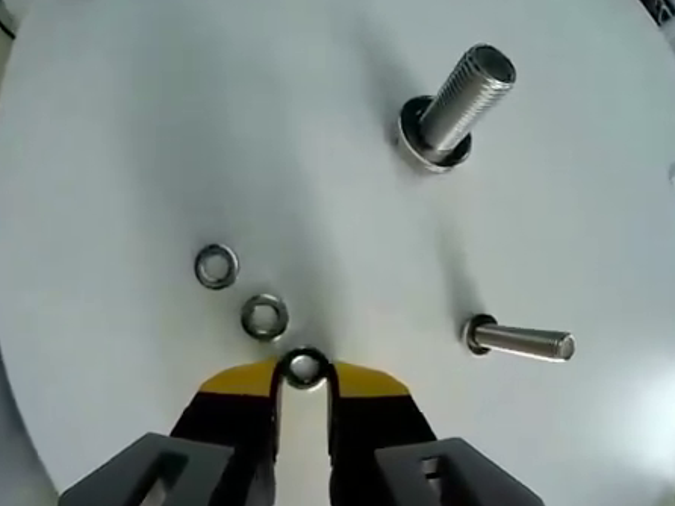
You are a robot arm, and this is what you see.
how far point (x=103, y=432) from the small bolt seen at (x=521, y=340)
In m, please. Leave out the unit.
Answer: 0.192
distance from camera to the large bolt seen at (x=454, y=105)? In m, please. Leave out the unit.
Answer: 0.101
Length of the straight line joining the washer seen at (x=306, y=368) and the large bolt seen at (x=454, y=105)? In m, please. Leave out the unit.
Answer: 0.118
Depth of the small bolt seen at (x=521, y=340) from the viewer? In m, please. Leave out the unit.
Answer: 0.103
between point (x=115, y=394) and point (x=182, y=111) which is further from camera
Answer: point (x=182, y=111)
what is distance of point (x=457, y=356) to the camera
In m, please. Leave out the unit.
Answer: 0.139
